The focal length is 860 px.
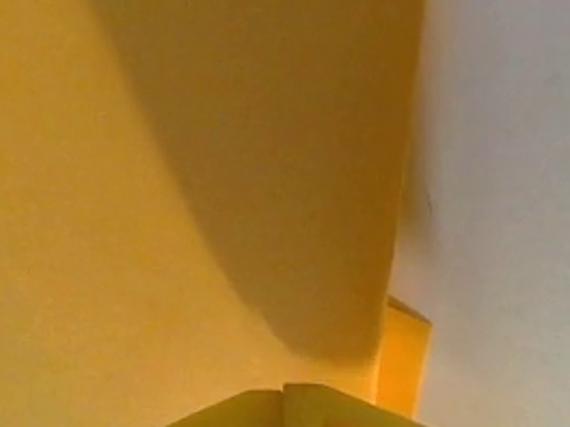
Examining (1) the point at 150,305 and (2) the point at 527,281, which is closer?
(2) the point at 527,281

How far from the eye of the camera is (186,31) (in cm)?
9.9

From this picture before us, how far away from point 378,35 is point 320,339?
36mm

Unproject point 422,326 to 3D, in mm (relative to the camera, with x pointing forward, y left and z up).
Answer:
(97, -15, -12)

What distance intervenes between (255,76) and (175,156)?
1.7cm

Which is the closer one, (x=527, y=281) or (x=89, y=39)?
(x=527, y=281)

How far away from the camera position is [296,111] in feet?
0.307

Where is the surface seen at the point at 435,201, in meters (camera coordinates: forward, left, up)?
(0.092, -0.016, 0.001)

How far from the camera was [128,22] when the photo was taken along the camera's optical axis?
0.340 feet

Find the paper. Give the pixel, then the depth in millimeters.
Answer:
(158, 26), 101 millimeters

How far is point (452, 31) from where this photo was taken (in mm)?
85

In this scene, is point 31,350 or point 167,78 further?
point 31,350

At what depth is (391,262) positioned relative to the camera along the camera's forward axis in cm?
9.6

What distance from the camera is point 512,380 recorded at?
0.092m

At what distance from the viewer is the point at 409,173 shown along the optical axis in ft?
0.305

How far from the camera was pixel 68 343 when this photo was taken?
5.13 inches

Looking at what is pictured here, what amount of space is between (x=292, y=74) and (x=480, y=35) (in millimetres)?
21

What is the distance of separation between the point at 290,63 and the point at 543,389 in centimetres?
4.3
